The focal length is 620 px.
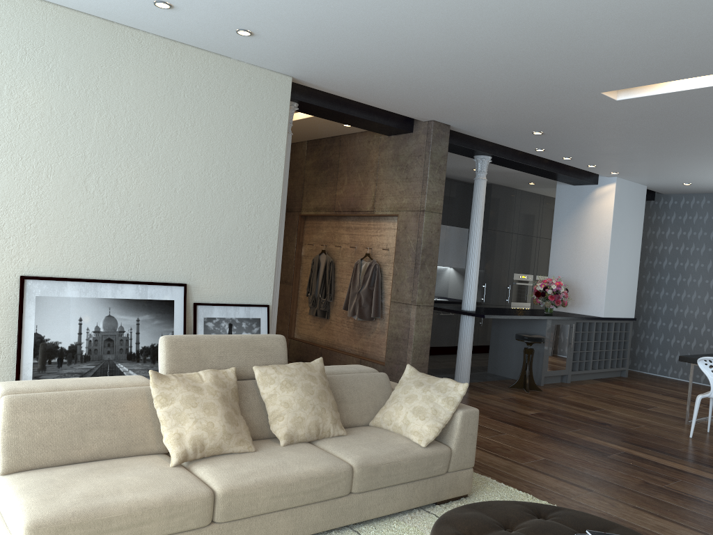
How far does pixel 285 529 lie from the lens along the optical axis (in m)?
3.00

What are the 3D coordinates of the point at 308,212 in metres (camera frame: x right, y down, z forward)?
(-0.64, -0.73, 8.22)

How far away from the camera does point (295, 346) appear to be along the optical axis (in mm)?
8268

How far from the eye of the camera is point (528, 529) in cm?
266

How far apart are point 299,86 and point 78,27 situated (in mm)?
2056

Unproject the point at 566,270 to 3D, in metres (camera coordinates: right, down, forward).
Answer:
(3.24, 0.05, 9.53)

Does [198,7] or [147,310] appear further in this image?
[147,310]

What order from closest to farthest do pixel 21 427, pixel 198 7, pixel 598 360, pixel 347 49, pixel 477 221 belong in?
pixel 21 427 < pixel 198 7 < pixel 347 49 < pixel 477 221 < pixel 598 360

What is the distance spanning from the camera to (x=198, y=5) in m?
4.00

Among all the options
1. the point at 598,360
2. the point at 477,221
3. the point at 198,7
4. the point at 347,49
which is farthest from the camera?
the point at 598,360

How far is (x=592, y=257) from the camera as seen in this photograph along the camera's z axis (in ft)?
30.2

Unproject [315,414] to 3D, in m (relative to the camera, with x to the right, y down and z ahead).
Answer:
(-0.24, 0.85, 3.54)

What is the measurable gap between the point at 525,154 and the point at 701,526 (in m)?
5.25

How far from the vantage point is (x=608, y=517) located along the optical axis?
12.5 feet

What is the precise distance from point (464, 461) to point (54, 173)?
11.0 ft

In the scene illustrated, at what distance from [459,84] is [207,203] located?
232 cm

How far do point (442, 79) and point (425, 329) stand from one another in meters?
2.71

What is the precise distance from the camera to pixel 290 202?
8.58 metres

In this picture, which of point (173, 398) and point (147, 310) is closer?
point (173, 398)

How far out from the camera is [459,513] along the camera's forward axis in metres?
2.75

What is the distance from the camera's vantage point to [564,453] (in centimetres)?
515

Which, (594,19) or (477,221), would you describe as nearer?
(594,19)

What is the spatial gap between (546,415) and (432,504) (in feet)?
10.4
